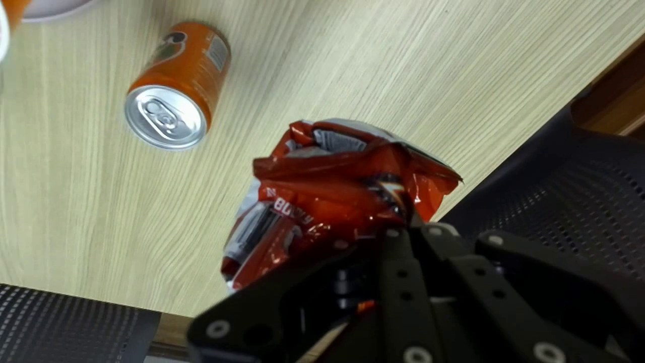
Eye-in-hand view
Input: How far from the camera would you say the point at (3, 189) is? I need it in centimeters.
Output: 45 centimeters
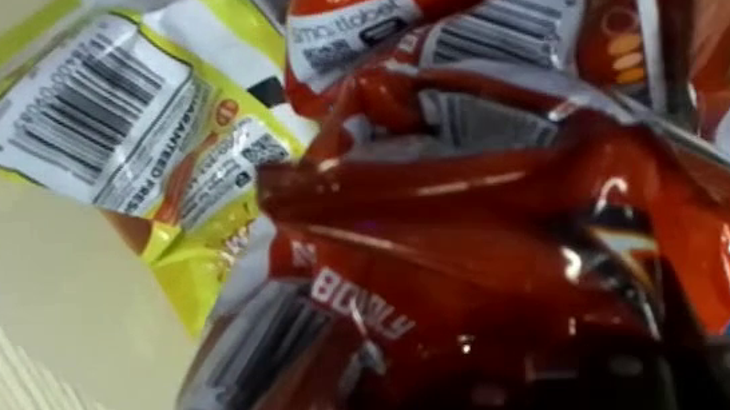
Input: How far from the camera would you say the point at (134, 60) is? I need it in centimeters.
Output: 24 centimeters
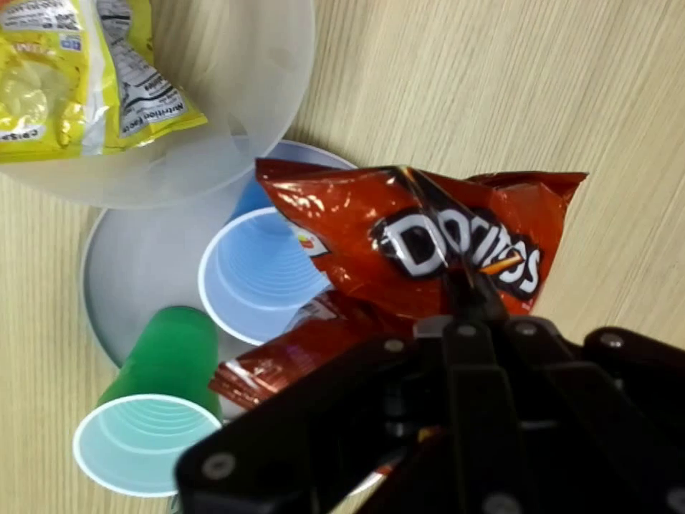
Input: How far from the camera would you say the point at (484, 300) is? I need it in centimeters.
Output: 14 centimeters
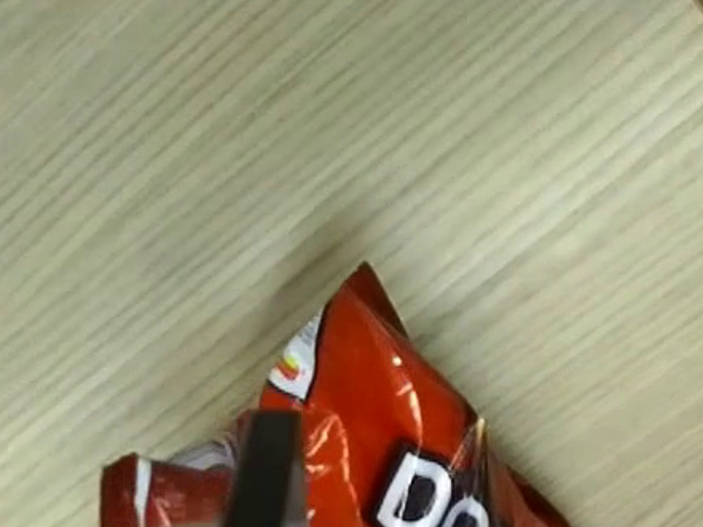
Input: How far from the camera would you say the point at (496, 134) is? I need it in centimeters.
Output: 33 centimeters
